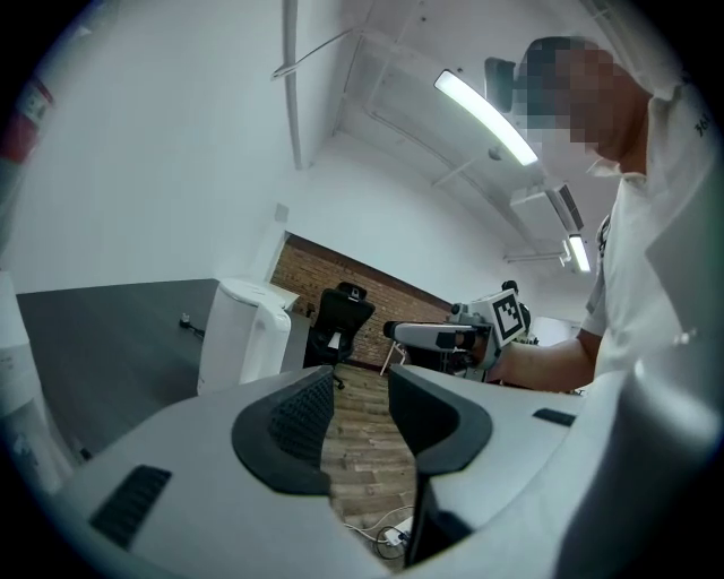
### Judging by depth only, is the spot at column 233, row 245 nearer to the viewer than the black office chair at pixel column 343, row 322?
yes

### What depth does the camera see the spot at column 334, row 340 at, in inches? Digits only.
59.7

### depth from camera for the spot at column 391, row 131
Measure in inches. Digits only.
68.5

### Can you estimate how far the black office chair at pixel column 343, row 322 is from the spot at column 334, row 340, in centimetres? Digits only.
18.7

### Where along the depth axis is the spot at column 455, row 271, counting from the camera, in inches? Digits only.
99.4

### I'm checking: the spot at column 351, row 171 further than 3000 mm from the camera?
no

